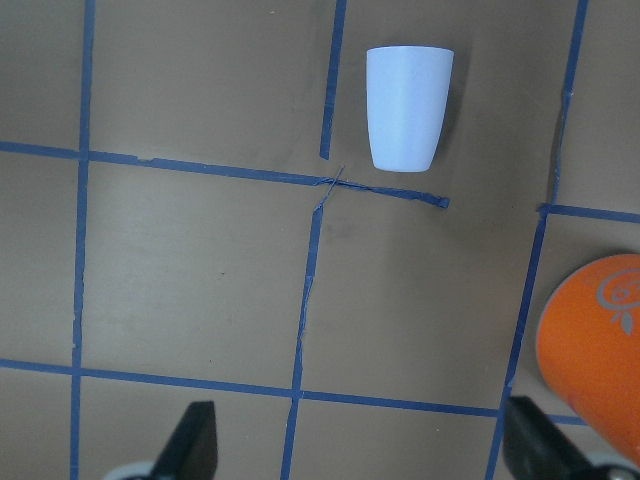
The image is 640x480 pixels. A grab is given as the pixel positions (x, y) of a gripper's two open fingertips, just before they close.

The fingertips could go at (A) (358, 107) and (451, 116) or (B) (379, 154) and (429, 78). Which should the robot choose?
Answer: A

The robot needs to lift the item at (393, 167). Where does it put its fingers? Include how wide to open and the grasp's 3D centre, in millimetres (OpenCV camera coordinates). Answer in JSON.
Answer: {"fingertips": [[356, 111], [453, 116]], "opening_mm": 90, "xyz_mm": [78, -118, 431]}

